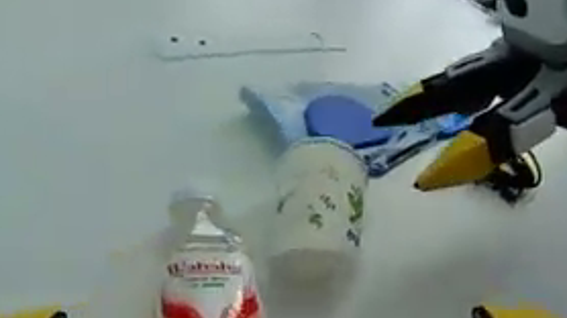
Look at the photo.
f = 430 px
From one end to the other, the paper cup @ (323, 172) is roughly 3.7 in.
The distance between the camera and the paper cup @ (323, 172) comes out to 10.5 in.
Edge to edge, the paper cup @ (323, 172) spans 2.1 in.
